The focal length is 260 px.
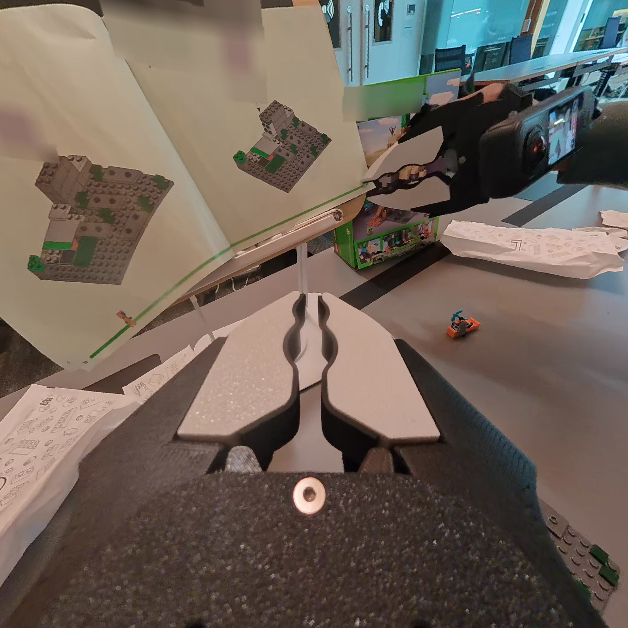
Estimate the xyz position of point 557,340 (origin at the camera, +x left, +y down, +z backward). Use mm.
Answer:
(-314, 34, -340)

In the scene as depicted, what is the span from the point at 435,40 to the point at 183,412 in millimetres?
6947

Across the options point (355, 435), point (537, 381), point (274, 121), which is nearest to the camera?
point (355, 435)

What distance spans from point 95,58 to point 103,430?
0.32 metres

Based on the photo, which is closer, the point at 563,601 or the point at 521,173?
the point at 563,601

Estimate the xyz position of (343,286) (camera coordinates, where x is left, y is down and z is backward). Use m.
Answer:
(-0.053, -0.050, -0.475)

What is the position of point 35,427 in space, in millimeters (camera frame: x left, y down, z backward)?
(326, 133, -309)

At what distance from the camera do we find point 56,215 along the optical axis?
16.5cm

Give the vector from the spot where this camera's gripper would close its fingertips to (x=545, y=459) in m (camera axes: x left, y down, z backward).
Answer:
(-0.218, 0.145, -0.102)

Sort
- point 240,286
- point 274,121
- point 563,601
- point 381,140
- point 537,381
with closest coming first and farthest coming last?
point 563,601 < point 274,121 < point 537,381 < point 381,140 < point 240,286

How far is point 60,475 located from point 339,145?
42.6 cm

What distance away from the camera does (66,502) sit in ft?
0.87

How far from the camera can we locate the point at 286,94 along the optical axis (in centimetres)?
25.2

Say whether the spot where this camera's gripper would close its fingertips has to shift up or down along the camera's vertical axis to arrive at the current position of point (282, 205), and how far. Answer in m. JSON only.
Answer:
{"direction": "up", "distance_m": 0.098}

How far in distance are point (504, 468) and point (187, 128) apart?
28.0cm

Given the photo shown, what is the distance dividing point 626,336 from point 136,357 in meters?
0.67

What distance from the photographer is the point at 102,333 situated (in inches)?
7.54

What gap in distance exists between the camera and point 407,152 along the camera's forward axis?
0.864 feet

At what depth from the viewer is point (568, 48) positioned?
13.474ft

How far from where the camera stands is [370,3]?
158.64 inches

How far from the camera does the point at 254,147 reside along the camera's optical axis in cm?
24.2

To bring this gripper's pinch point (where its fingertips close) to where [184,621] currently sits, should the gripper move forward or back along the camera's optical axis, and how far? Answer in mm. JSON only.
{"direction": "back", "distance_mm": 108}

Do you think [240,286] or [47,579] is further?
[240,286]

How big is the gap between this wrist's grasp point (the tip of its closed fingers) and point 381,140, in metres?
0.36

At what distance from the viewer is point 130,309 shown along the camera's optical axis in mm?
186

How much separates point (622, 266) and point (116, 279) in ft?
2.00

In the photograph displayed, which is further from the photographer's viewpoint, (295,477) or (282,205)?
(282,205)
